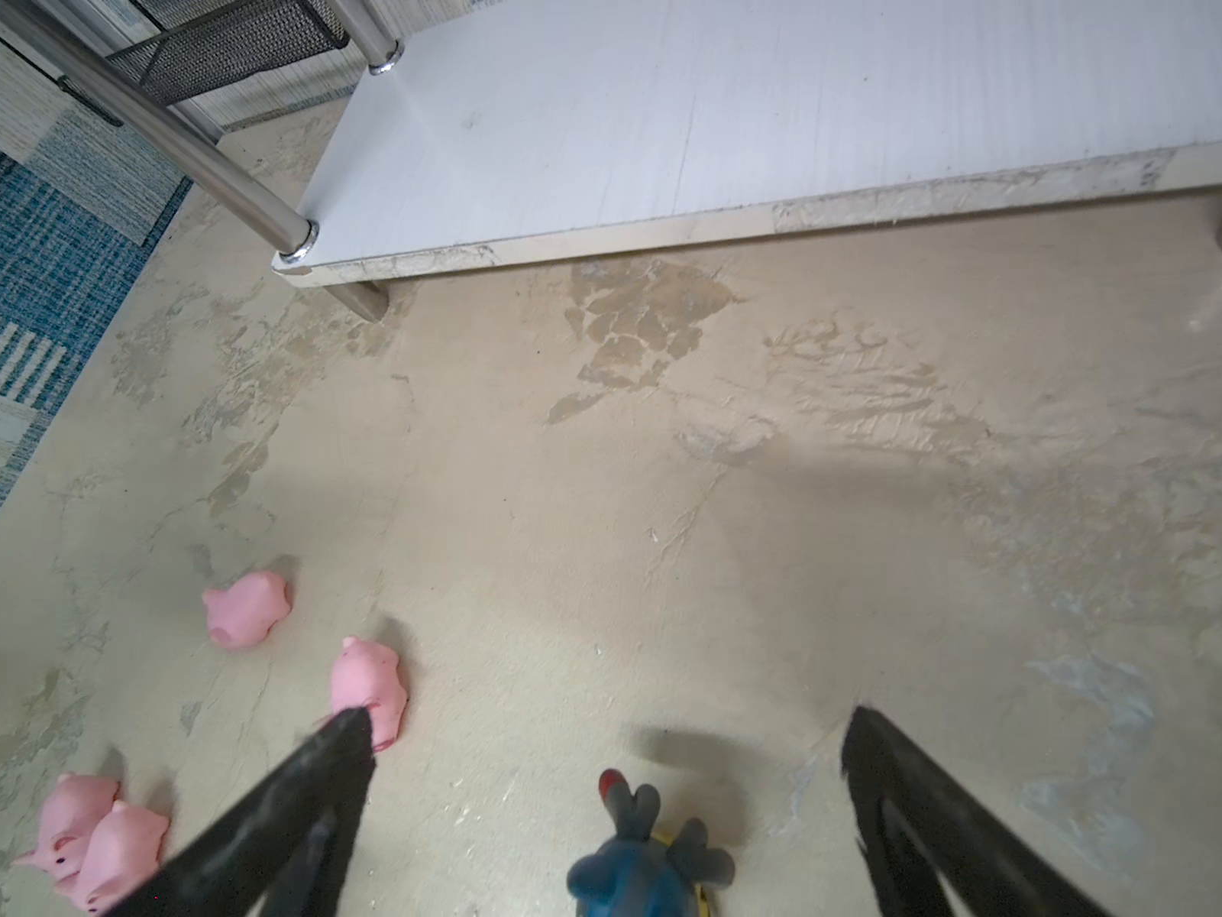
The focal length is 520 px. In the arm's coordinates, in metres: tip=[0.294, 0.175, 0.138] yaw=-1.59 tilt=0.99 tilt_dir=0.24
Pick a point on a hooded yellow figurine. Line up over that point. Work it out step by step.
Hooded yellow figurine: at (639, 866)
Where the gripper would land: (724, 738)
Offset right in the image ~ -0.018 m
Offset up in the image ~ -0.030 m
Image right, in the arm's axes = (cos(yaw), sin(yaw)) = (cos(-1.59), sin(-1.59)) = (-0.019, -1.000)
Image up, in the arm's axes = (-sin(yaw), cos(yaw)) = (1.000, -0.019)
Move = offset right * image right + offset up * image up = -0.018 * (-0.019, -1.000) + (-0.030) * (1.000, -0.019) = (-0.030, 0.019) m
Target = tip + move = (0.294, 0.175) + (-0.030, 0.019) = (0.264, 0.194) m
Distance to move = sqrt((-0.030)**2 + 0.019**2) = 0.036 m
Lined up before moving (within 0.02 m)? 0.036 >= 0.02, so no
